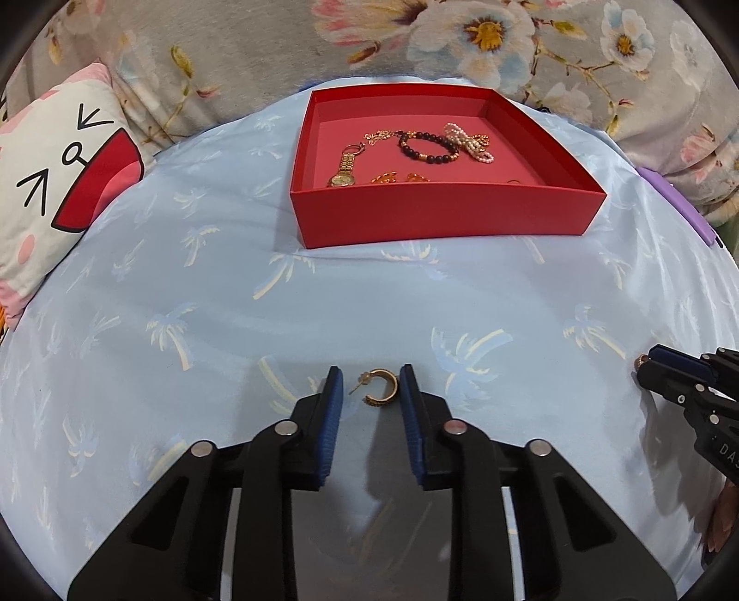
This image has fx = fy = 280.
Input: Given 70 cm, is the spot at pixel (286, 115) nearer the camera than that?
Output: yes
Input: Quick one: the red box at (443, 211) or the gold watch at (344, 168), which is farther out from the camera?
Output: the gold watch
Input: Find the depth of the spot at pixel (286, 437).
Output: about 7.2 cm
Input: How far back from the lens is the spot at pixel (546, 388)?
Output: about 12.0 cm
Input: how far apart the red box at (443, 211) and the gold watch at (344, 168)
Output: about 11.6 cm
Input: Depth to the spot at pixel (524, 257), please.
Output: about 18.1 cm
